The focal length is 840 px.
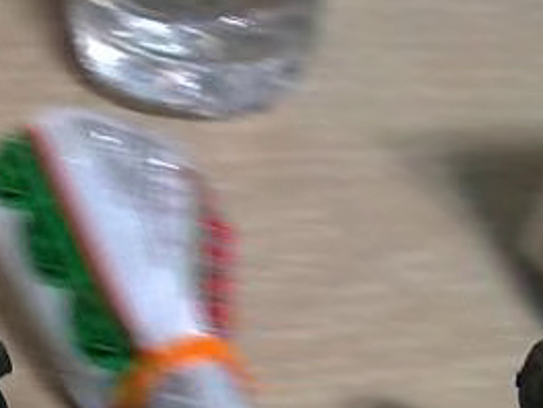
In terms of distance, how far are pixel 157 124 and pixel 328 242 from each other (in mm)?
57

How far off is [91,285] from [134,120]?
0.297 ft

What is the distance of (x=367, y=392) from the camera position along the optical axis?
0.484 feet

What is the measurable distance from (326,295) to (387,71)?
93mm

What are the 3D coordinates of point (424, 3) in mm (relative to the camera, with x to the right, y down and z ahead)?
(48, -63, 278)

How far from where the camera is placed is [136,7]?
6.88 inches

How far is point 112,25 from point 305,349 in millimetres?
81

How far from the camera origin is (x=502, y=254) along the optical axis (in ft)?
0.595

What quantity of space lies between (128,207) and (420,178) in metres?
0.091

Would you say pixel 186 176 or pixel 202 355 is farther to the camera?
pixel 186 176

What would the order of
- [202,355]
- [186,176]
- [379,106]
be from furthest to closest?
[379,106], [186,176], [202,355]

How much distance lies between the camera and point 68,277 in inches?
4.88

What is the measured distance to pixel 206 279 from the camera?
0.126 m

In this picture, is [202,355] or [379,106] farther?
[379,106]

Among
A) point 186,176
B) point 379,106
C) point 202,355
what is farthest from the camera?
point 379,106

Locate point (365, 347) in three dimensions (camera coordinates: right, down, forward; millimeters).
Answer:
(17, 27, 157)

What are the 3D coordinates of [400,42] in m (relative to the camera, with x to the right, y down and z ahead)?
(0.037, -0.047, 0.253)

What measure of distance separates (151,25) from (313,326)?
0.072 meters

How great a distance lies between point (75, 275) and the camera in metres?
0.124

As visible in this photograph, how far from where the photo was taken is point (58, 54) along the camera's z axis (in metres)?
0.229

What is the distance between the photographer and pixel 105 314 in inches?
4.66

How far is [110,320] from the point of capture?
117 millimetres

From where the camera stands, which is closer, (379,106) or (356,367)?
(356,367)
